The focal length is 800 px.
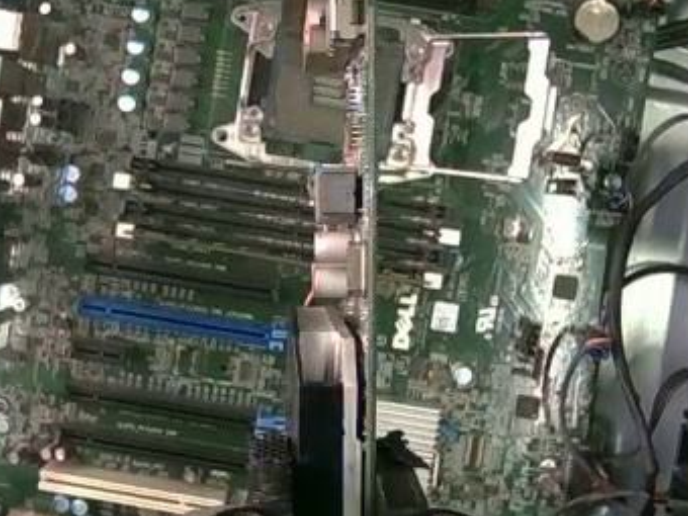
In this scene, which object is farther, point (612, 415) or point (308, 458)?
point (612, 415)

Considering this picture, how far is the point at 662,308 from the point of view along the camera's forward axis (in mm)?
392

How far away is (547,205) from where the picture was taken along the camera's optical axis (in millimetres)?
373

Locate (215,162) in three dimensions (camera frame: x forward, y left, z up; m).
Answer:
(0.365, 0.060, 0.044)

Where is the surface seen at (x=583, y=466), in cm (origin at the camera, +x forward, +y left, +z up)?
(38.1, -11.1, -9.6)

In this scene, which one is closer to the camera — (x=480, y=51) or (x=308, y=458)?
(x=308, y=458)

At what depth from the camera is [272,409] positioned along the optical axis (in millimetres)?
376

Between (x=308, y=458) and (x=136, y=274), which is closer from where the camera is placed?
(x=308, y=458)

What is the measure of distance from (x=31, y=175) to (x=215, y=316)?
10.9cm

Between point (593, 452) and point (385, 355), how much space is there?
108 mm

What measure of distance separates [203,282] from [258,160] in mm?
62

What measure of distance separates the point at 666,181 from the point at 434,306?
114 mm

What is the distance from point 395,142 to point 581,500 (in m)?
0.184

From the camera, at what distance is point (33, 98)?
35.9 cm

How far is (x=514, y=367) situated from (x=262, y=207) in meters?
0.139

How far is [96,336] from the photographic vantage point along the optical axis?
371 mm

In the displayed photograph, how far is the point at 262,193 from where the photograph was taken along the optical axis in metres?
0.367

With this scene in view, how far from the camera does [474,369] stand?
0.378m

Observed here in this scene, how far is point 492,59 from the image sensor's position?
36.6 cm

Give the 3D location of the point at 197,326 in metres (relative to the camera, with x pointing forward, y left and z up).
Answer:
(0.371, 0.069, -0.032)

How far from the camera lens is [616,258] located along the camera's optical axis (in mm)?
370
